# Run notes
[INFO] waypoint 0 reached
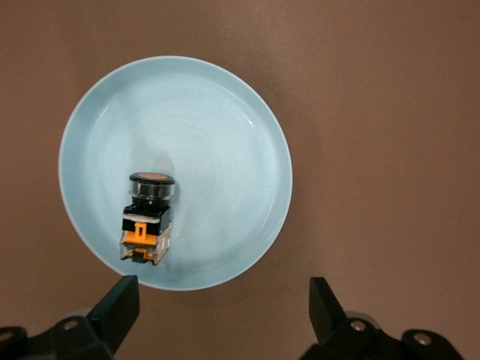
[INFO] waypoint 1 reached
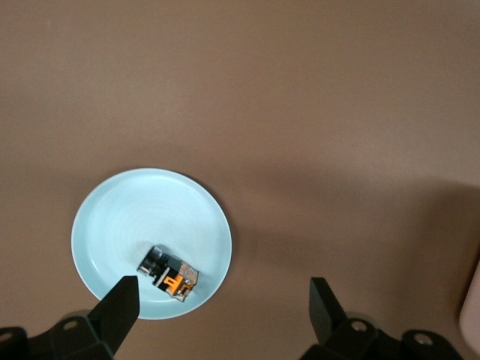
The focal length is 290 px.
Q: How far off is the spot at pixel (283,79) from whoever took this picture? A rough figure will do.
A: Roughly 34 centimeters.
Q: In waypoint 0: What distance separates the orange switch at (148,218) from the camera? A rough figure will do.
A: That's 22 centimeters.
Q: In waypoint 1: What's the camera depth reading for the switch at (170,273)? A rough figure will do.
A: It's 33 centimeters away.
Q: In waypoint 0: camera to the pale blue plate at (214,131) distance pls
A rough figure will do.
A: Somewhere near 24 centimeters.
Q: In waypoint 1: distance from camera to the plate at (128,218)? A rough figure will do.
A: Approximately 35 centimeters.
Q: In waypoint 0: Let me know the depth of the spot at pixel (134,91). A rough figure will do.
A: 23 centimeters.
